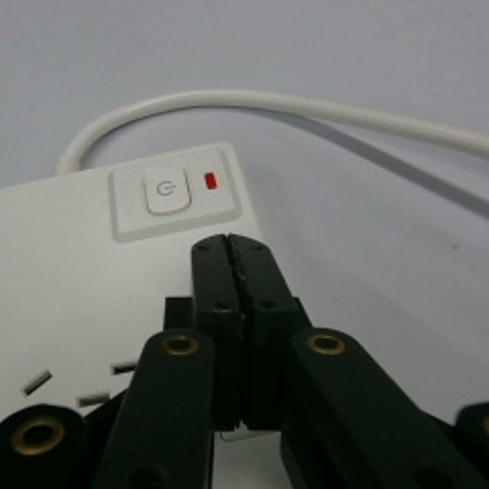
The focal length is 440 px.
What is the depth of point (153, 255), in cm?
12.5
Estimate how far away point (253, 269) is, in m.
0.087
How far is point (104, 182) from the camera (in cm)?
14.3
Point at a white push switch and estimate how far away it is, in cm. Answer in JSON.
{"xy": [166, 188], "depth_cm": 13.5}
